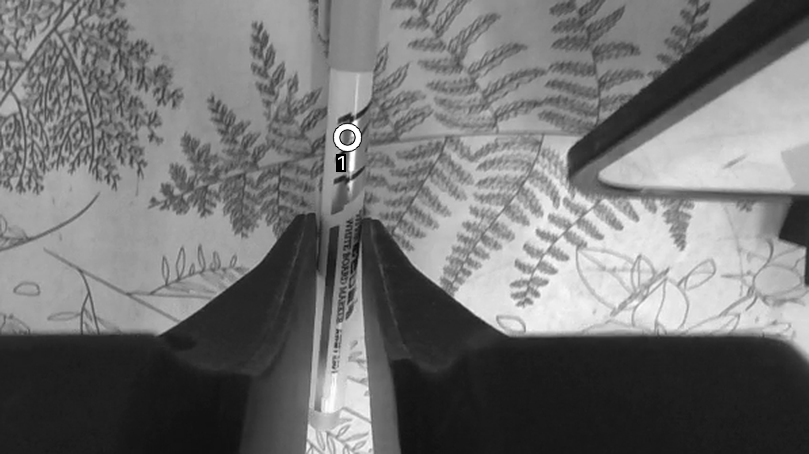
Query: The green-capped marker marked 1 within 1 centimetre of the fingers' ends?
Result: Nope.
